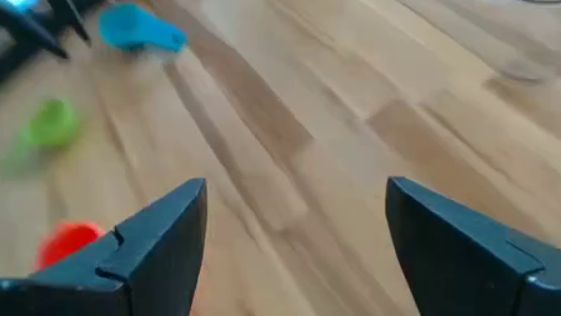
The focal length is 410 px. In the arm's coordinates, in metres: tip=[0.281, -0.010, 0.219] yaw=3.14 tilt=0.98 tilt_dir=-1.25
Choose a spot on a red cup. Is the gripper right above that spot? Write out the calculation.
Red cup: at (75, 234)
Where the gripper would land: (416, 304)
Error right in the image ≈ -0.291 m
Error up in the image ≈ 0.071 m
Image right, in the arm's axes = (cos(yaw), sin(yaw)) = (cos(3.14), sin(3.14)) = (-1.000, 0.002)
Image up, in the arm's axes = (-sin(yaw), cos(yaw)) = (-0.002, -1.000)
Move = error right × image right + error up × image up = -0.291 × (-1.000, 0.002) + 0.071 × (-0.002, -1.000) = (0.291, -0.072) m
New position = tip + move = (0.281, -0.010) + (0.291, -0.072) = (0.572, -0.082) m
Distance to move = √(0.291² + (-0.072)²) = 0.300 m
Lined up (within 0.02 m)? 0.300 ≥ 0.02, so no
